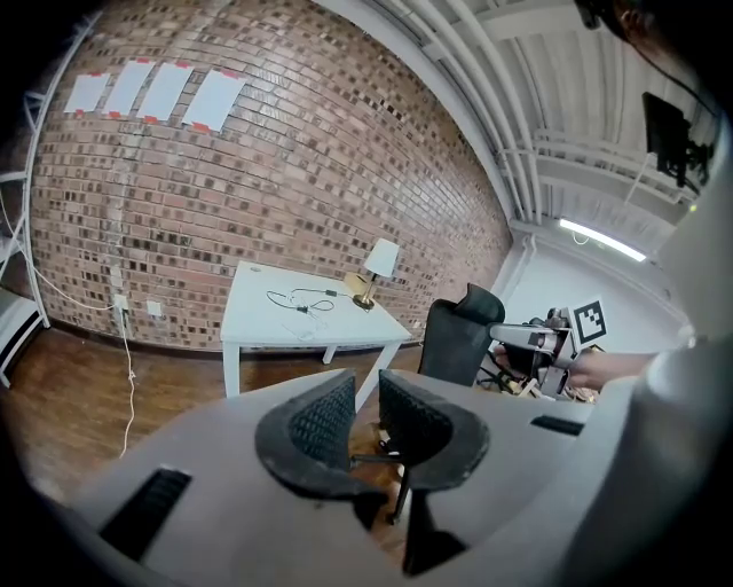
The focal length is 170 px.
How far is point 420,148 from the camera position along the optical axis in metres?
1.03

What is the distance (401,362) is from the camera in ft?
6.07

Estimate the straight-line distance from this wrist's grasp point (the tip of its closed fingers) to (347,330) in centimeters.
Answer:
57.4

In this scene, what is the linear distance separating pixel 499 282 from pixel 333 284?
11.813 feet

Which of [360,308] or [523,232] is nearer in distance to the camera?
[360,308]

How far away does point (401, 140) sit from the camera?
36.91 inches

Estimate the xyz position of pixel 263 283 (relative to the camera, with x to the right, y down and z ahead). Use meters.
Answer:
(-0.463, -0.027, 0.705)

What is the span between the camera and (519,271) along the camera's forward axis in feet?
8.81

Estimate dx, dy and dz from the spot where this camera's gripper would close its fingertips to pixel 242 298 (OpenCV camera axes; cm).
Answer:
(-45.9, -2.1, 43.2)

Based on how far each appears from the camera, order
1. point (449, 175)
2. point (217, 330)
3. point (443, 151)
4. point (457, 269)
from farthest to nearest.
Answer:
1. point (457, 269)
2. point (449, 175)
3. point (443, 151)
4. point (217, 330)

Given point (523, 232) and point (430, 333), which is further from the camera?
point (523, 232)

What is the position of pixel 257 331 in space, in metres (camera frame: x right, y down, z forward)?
(-0.320, 0.122, 0.444)

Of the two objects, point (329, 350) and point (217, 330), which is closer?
point (217, 330)

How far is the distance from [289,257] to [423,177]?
1.14 m

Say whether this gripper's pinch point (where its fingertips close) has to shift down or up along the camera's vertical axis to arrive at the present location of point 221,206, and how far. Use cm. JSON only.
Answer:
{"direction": "up", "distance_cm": 45.6}

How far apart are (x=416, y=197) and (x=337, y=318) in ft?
3.60

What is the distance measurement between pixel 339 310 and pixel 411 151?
1184mm

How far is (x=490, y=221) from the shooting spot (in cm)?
203.8

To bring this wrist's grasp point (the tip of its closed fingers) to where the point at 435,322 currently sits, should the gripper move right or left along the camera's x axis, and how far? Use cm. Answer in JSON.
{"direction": "right", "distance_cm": 30.0}

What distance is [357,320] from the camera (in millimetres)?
780

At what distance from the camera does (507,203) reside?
210.8 centimetres

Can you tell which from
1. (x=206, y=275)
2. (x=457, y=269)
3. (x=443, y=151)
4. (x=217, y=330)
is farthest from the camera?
(x=457, y=269)

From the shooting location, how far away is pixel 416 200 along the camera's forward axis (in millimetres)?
1233

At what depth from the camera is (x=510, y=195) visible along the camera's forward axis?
204.9 cm

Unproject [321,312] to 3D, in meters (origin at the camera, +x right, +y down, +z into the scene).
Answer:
(-0.195, 0.096, 0.709)

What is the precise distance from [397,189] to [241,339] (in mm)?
1239

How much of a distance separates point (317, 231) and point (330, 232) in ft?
0.27
